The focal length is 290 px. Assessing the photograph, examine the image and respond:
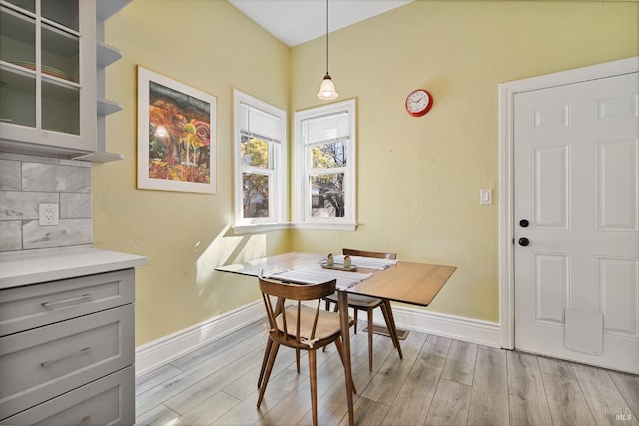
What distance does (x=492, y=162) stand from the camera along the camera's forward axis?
2.44m

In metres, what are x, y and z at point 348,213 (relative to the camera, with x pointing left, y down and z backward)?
(-0.32, 0.01, -3.14)

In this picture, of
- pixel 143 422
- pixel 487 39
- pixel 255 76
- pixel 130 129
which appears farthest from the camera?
pixel 255 76

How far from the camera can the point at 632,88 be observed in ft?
6.61

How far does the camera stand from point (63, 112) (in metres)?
1.43

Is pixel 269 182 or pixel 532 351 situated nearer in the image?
pixel 532 351

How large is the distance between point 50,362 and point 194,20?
2.47 meters

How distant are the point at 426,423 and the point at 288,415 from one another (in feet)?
2.47

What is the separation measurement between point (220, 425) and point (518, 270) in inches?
93.9

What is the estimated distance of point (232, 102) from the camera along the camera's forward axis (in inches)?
108

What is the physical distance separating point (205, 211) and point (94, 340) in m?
1.34

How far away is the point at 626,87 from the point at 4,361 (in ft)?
12.1

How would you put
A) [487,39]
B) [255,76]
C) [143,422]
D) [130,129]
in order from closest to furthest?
[143,422] → [130,129] → [487,39] → [255,76]

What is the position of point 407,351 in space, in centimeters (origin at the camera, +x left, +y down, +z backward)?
(-71, 112, -237)

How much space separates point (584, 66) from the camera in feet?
6.98

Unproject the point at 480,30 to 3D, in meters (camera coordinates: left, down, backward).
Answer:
(-1.36, -1.54, -2.47)

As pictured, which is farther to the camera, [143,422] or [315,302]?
[315,302]

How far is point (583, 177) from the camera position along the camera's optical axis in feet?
7.05

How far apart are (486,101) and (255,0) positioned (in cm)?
224

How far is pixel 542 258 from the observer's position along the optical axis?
7.55 feet

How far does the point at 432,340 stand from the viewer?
2.57 meters

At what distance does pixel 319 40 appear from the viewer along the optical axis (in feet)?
10.8

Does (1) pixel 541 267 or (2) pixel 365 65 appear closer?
(1) pixel 541 267
